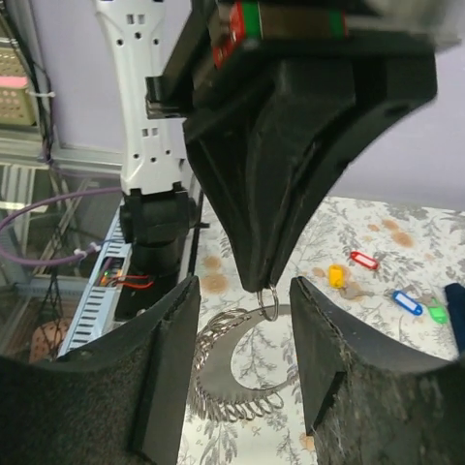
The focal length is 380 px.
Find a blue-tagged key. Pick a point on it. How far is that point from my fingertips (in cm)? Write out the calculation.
Where the fingertips would meet: pixel (245, 284), depth ≈ 14.9 cm
Blue-tagged key: pixel (402, 299), depth ≈ 55.7 cm
Forward = object depth - fingertip depth = 55.7 - 14.9 = 40.8 cm
Right of the fingertips ≈ 22.9 cm
Down from the fingertips ≈ 7.4 cm
Distance = √(forward² + right² + down²) = √(40.8² + 22.9² + 7.4²) = 47.4 cm
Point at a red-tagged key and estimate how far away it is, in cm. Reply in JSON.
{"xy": [358, 257], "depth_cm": 61.7}
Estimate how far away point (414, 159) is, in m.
0.775
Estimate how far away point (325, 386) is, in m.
0.080
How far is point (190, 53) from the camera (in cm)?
11.7
